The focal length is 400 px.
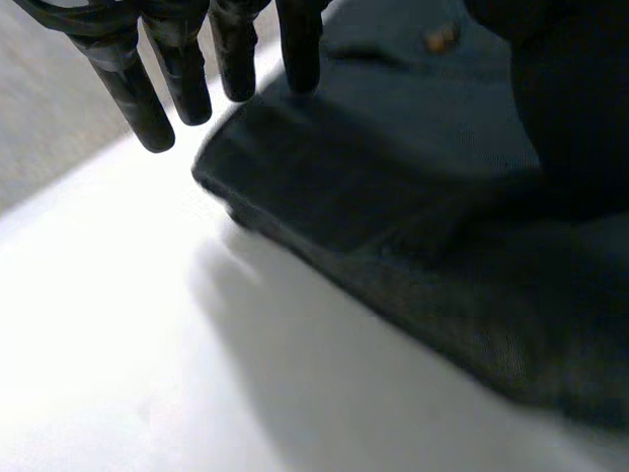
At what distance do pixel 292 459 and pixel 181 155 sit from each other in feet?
1.26

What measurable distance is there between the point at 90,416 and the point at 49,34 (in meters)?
0.47

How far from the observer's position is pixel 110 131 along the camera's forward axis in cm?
57.5

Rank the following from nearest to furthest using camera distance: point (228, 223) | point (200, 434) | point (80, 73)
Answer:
point (200, 434) < point (228, 223) < point (80, 73)

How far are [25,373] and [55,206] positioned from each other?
239 mm

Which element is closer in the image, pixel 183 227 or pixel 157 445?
pixel 157 445

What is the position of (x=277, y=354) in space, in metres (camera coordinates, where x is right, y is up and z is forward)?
(-0.030, -0.093, 0.312)

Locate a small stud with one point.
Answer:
(441, 37)

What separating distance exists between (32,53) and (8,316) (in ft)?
1.09

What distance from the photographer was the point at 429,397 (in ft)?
0.88

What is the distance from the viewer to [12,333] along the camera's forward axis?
0.39 metres

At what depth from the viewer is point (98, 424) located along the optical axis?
1.032 feet

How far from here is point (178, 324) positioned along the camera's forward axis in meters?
0.35

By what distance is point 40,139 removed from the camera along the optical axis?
1.748 ft

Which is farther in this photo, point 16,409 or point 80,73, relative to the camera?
point 80,73

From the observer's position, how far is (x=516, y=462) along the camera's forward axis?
235mm

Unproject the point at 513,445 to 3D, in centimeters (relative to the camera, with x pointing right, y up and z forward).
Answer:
(12.1, -12.8, 24.0)

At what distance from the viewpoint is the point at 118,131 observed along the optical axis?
580 mm
